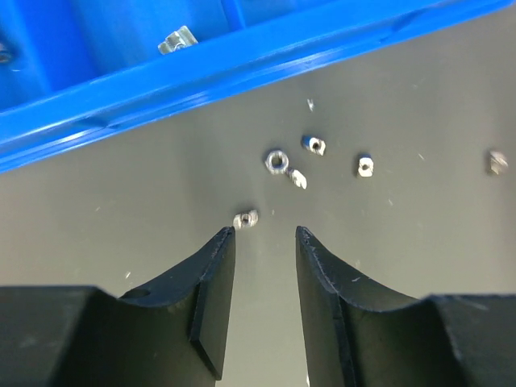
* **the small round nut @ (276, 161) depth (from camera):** 8 in.
